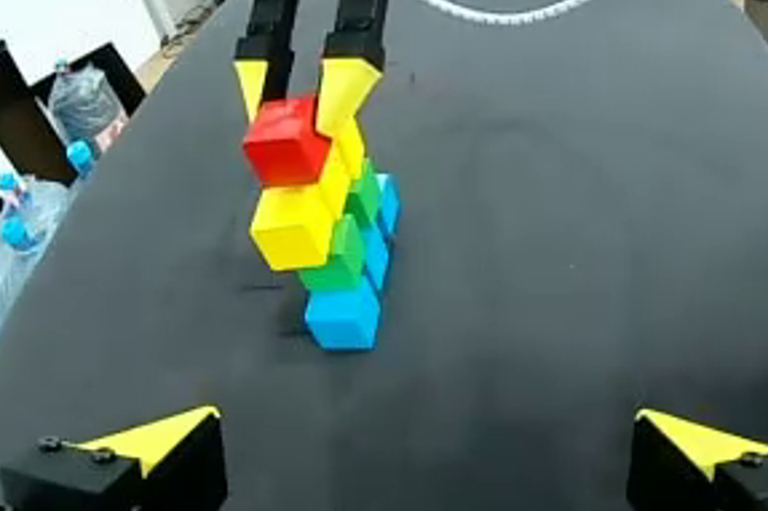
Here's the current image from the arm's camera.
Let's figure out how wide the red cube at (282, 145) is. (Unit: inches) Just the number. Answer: 1.6
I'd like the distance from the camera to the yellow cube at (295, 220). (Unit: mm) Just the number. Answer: 263
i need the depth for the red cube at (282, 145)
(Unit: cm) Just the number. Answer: 25.3
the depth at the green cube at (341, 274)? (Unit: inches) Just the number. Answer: 11.5
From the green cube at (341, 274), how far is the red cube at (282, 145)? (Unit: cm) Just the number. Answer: 7.7
